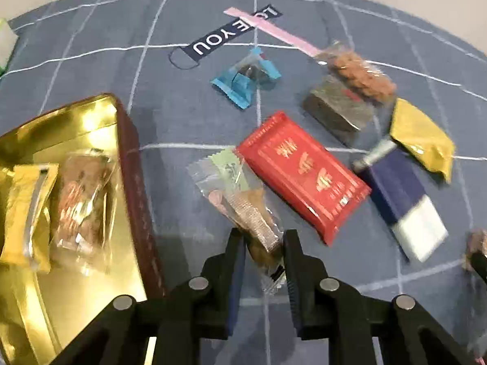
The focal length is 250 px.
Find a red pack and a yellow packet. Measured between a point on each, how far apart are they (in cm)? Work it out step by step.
Red pack: pixel (291, 162), depth ≈ 19.9 cm
Yellow packet: pixel (413, 129), depth ≈ 22.7 cm
Offset in the image plane ≈ 14.0 cm
Depth offset = 22.7 − 19.9 = 2.8 cm
Total distance = √(offset in the image plane² + depth offset²) = √(14.0² + 2.8²) = 14.3 cm
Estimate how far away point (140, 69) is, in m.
0.23
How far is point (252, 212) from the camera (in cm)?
11.7
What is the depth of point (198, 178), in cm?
12.7
